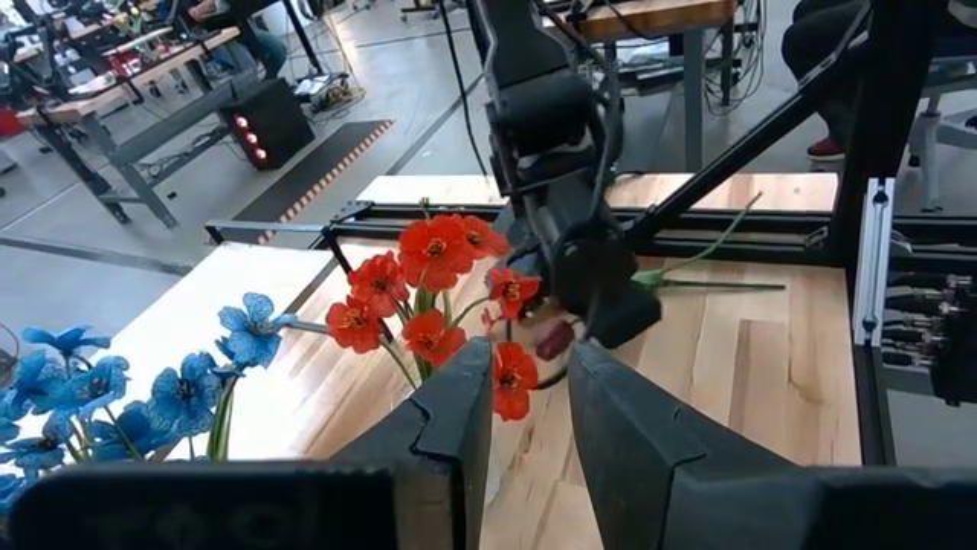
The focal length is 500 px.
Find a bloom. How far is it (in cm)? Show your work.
Pixel: (435, 341)
Opposite edges: (419, 353), (445, 321)
Span in pixels = sqrt((445 - 419)**2 + (353 - 321)**2) = 41 px
Real span ~ 2.2 cm
Distance = focal length * real span / span in pixels = 500 * 2.2 / 41 = 26.8 cm
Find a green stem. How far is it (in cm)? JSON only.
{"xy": [699, 257], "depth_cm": 58.3}
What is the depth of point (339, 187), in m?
2.907
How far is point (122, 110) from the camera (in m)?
3.426
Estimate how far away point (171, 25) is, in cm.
320.4
